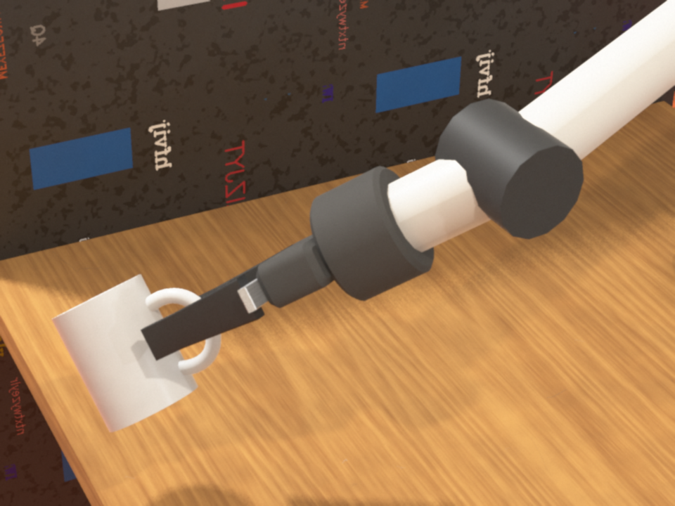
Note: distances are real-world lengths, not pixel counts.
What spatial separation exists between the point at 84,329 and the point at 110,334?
1.7 cm

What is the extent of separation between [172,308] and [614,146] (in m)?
0.487

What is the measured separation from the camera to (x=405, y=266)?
936mm

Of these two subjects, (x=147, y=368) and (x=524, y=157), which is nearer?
(x=524, y=157)

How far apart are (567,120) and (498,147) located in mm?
56

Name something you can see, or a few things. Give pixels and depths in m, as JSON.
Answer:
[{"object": "mug", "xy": [127, 353], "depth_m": 1.000}]

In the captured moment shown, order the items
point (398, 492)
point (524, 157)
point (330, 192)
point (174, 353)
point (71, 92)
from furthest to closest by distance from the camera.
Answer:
point (71, 92), point (398, 492), point (174, 353), point (330, 192), point (524, 157)

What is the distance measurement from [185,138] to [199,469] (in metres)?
0.350

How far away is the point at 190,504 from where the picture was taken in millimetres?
1081

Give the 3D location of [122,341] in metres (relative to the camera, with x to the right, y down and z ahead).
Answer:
(-0.137, 0.056, 1.000)

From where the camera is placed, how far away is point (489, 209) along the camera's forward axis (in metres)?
0.909

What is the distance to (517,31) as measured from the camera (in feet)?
4.788

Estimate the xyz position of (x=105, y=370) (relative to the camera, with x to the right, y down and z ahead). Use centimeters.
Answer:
(-14.8, 7.5, 100.2)

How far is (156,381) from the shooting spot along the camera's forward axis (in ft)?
3.294

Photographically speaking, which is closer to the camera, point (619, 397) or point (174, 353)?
point (174, 353)

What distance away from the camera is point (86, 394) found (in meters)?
1.180

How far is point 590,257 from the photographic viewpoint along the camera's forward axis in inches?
53.06

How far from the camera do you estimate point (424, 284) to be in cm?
131.0
